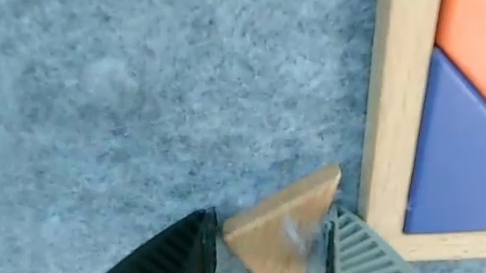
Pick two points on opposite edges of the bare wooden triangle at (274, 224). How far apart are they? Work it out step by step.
Actual size ≈ 2.1 cm
Opposite edges: (240, 212), (313, 239)
Size in pixels = √((313 - 240)² + (239 - 212)²) = 78 px
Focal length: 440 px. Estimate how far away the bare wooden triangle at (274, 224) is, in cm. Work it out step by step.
Distance from the camera = focal length × actual size / size in pixels = 440 × 2.1 / 78 = 11.8 cm
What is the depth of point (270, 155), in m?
0.111
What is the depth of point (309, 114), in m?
0.106
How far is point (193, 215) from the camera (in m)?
0.116
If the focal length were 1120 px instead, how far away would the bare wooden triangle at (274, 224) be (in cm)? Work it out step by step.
Distance from the camera = focal length × actual size / size in pixels = 1120 × 2.1 / 78 = 30.2 cm
